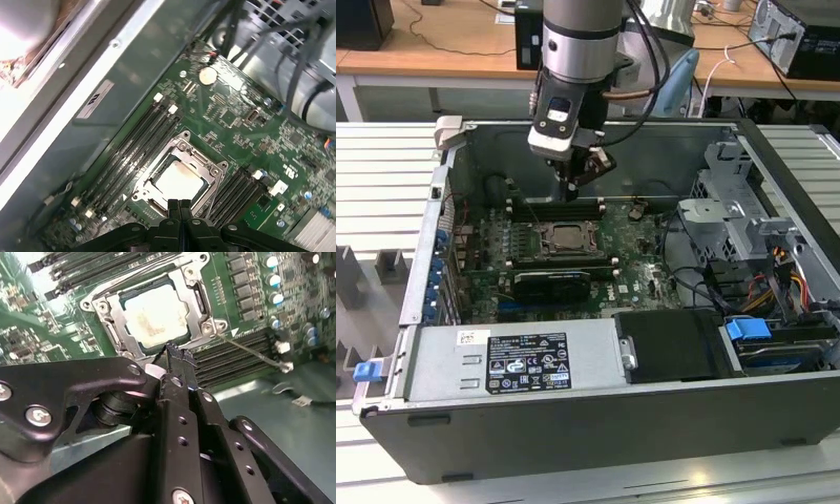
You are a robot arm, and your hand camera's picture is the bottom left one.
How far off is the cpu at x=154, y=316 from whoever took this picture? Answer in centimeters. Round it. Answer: 22 cm
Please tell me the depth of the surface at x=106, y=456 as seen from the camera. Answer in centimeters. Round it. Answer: 7 cm
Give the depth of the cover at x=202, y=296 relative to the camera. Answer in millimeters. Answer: 220 mm
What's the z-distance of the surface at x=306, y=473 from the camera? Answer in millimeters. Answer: 183 mm
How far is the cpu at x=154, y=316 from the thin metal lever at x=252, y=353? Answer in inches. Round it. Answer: 4 in
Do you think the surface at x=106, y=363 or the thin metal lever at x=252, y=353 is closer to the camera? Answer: the surface at x=106, y=363
